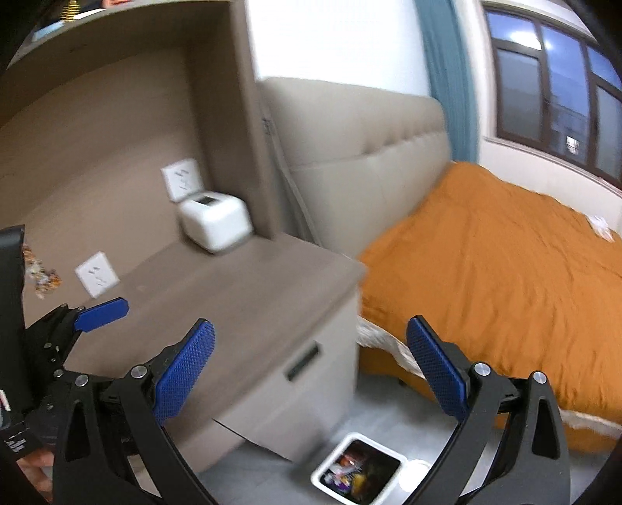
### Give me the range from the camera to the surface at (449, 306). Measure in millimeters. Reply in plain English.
The distance from the camera to the surface at (449, 306) comes out to 583 mm.

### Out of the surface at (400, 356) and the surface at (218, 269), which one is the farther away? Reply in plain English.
Checking the surface at (400, 356) against the surface at (218, 269), the farther from the camera turns out to be the surface at (400, 356).

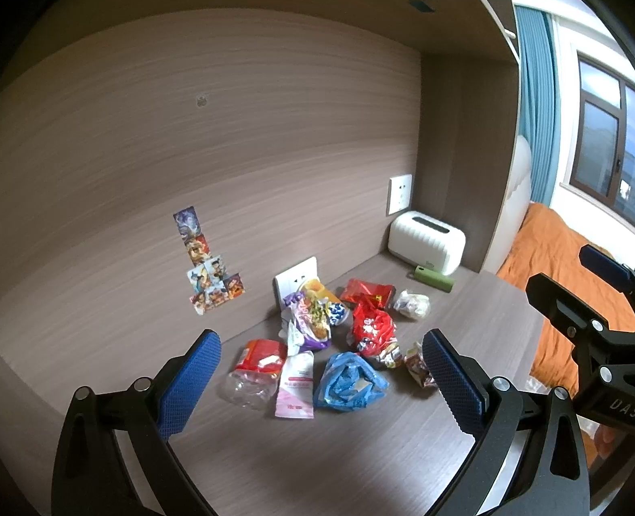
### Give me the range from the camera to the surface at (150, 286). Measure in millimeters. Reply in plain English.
The distance from the camera to the surface at (150, 286) comes out to 263 mm.

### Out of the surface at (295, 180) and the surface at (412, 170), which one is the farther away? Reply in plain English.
Checking the surface at (295, 180) against the surface at (412, 170), the farther from the camera turns out to be the surface at (412, 170).

